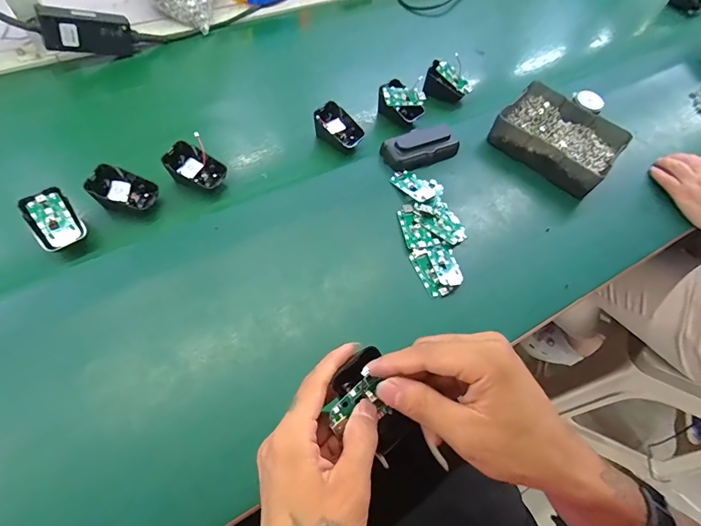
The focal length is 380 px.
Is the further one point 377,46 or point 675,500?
point 675,500

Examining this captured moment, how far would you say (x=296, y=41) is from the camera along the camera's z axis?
0.780 metres

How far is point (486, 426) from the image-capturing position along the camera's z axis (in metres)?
0.216

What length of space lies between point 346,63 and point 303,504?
0.829 meters

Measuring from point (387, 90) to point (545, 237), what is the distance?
29.7 cm

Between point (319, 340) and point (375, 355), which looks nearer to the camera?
point (375, 355)

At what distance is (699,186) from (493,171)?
26.7cm

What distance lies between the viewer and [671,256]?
0.634 m

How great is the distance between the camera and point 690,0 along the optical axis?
852 millimetres

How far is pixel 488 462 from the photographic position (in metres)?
0.218

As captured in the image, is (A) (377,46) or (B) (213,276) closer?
(B) (213,276)

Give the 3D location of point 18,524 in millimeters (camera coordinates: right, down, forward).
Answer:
(-257, 203, 291)

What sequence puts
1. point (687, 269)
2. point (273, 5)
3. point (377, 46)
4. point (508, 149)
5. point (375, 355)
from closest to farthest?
point (375, 355), point (508, 149), point (687, 269), point (273, 5), point (377, 46)

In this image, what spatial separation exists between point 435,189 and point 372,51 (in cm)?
47.8

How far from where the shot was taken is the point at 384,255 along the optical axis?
44.1 cm

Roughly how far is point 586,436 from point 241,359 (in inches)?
36.59

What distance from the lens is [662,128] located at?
607mm

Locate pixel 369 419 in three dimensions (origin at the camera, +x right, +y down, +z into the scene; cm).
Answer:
(1.2, 10.3, 24.6)

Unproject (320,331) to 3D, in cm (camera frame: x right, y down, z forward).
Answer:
(-3.1, 7.1, 39.0)

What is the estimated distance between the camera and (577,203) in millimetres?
512

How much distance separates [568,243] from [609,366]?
0.519 metres

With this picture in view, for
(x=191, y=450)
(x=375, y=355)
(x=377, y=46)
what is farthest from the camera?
(x=377, y=46)

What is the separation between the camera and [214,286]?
0.408 metres
